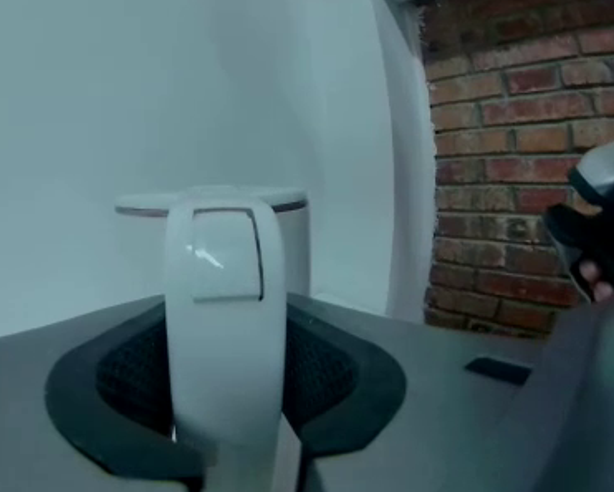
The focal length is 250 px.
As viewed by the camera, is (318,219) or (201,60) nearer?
(201,60)

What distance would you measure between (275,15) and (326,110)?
0.201 meters

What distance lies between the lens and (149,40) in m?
0.183

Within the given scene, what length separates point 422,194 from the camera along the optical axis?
20.53 inches

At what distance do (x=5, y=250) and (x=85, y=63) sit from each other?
21.7cm

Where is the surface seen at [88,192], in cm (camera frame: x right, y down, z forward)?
(-21.6, -4.2, 18.4)

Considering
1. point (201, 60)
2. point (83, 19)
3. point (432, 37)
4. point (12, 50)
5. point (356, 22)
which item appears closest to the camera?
point (12, 50)

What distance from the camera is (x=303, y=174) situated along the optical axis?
0.440 meters

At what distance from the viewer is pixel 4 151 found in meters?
0.106

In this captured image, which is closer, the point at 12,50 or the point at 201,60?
the point at 12,50

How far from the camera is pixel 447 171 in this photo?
1.688ft

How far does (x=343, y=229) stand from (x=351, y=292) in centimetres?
11.9

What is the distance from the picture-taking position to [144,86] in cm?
19.8

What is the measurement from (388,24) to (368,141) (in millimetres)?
238

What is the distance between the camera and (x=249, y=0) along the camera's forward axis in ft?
0.902

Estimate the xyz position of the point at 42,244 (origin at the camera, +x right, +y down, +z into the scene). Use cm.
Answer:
(-25.0, 1.8, 16.0)

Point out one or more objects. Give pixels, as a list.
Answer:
- handle (217, 332)

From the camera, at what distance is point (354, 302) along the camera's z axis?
19.83 inches
